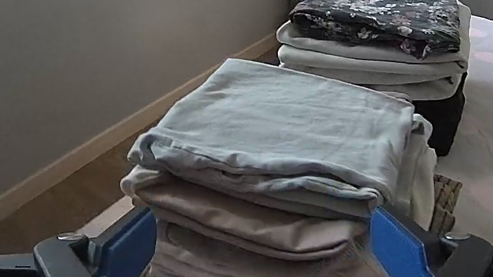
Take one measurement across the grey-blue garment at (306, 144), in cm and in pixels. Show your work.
Actual size ≈ 21.9 cm
Edge pixels: (170, 109), (400, 168)
Size in pixels = √((400 - 170)² + (168 - 109)²) = 237 px
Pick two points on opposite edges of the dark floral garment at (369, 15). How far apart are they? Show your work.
Actual size ≈ 23.7 cm
Edge pixels: (295, 6), (459, 26)
Size in pixels = √((459 - 295)² + (26 - 6)²) = 165 px
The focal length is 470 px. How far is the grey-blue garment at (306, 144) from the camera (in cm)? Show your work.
Depth = focal length × actual size / size in pixels = 470 × 21.9 / 237 = 43.4 cm
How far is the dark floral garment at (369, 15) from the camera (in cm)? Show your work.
Depth = focal length × actual size / size in pixels = 470 × 23.7 / 165 = 67.5 cm
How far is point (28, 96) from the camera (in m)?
1.23
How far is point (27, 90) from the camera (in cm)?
122.7
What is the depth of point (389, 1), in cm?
70.0
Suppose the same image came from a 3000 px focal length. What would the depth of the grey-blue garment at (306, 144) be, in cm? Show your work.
Depth = focal length × actual size / size in pixels = 3000 × 21.9 / 237 = 277.2 cm
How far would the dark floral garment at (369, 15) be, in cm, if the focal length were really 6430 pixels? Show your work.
Depth = focal length × actual size / size in pixels = 6430 × 23.7 / 165 = 923.6 cm
